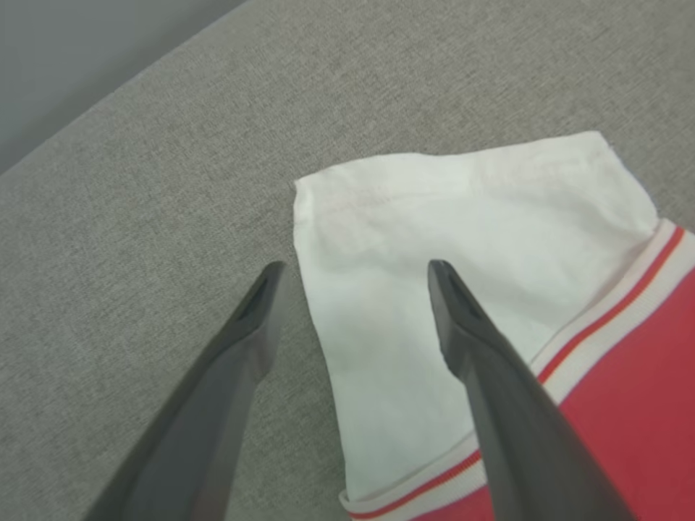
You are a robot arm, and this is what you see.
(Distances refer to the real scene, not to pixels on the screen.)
> How far would I have to move to get from point [536, 321] to point [187, 159] in a straight line?
It comes to 161 millimeters.
> dist point [402, 382] to point [92, 43]?
That's roughly 407 millimeters.
> Kindly provide the distance between point [38, 223] and point [99, 400].
About 88 millimeters, straight-line.
> Give me the range from the camera to point [536, 321].
The depth is 133 millimeters.
> What's the distance to point [244, 235] from the camera position?
148 millimeters, roughly.
> From where this photo was taken, how far away is point [187, 159]?
157 millimeters from the camera.
> How far into the scene is point [92, 43], counting from the camera?
316 millimeters, roughly.
